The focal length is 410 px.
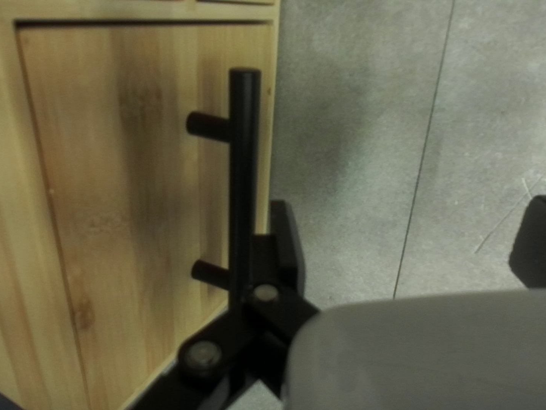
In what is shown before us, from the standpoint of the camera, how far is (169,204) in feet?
0.551

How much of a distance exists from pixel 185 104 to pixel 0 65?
2.87 inches

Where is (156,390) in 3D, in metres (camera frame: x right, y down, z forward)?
(-0.026, 0.041, 0.089)

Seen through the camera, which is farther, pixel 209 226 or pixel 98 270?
pixel 209 226

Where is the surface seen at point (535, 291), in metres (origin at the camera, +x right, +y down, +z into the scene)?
(0.054, 0.018, 0.086)

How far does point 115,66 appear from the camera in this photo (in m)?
0.127

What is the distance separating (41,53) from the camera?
0.105m

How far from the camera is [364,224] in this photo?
0.247 m

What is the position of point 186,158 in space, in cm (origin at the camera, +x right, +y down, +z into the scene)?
(-3.7, -1.9, 17.2)

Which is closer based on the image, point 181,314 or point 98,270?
point 98,270

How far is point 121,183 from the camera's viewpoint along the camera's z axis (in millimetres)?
140

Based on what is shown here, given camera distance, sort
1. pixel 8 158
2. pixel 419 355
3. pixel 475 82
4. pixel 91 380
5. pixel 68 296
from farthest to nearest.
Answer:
pixel 475 82
pixel 91 380
pixel 68 296
pixel 8 158
pixel 419 355

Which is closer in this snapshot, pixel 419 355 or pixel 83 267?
pixel 419 355

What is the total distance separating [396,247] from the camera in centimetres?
24.4

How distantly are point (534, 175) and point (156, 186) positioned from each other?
0.175 m

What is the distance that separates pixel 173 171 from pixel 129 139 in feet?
0.094

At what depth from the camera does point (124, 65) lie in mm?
130

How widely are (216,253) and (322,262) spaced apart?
3.31 inches

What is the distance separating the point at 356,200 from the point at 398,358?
177 mm

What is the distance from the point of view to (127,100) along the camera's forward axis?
135 millimetres

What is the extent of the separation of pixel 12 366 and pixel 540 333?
0.181 metres

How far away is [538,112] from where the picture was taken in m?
0.190

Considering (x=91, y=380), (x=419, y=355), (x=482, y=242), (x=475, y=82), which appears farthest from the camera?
(x=482, y=242)
